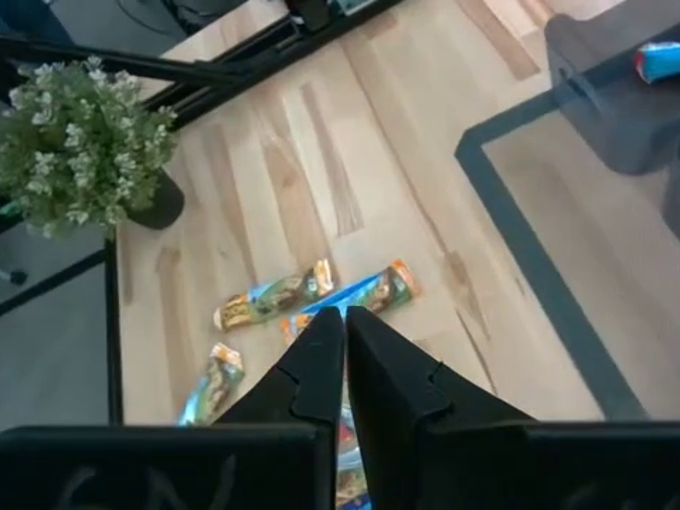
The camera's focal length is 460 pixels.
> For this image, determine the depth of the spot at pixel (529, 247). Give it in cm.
40.7 centimetres
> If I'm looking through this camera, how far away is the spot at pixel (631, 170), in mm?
396 millimetres
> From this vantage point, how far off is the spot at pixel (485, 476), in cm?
4.6 centimetres
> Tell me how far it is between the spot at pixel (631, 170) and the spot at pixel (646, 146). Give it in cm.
3.9 centimetres
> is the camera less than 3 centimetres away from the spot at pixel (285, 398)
no
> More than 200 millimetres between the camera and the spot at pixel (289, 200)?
yes
